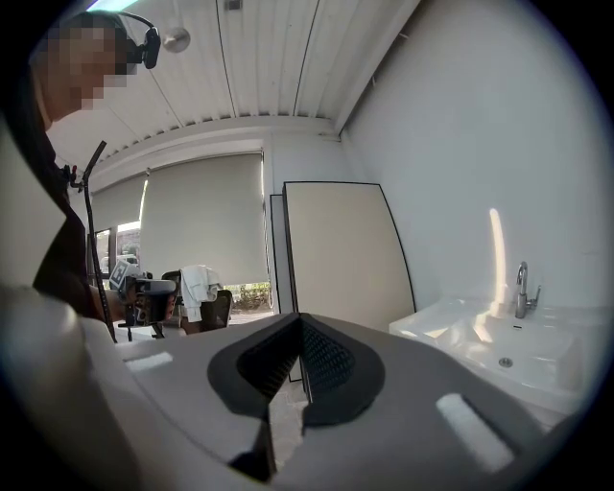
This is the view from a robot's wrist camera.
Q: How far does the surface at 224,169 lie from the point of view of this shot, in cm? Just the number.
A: 161.8
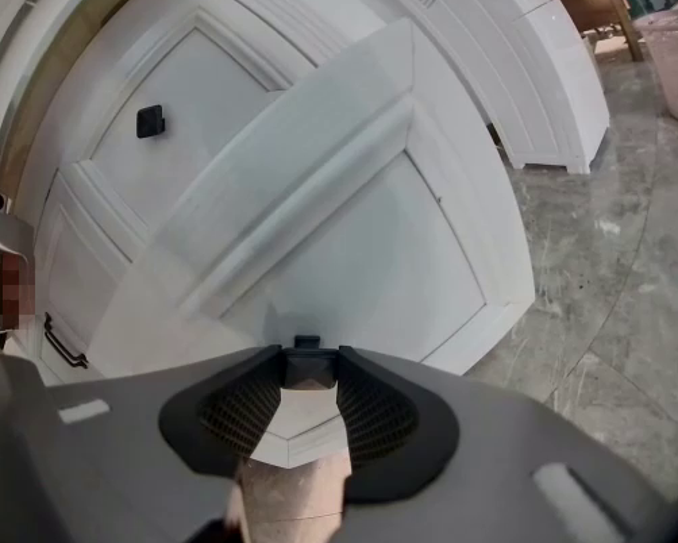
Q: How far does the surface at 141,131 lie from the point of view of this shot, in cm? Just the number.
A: 10.9
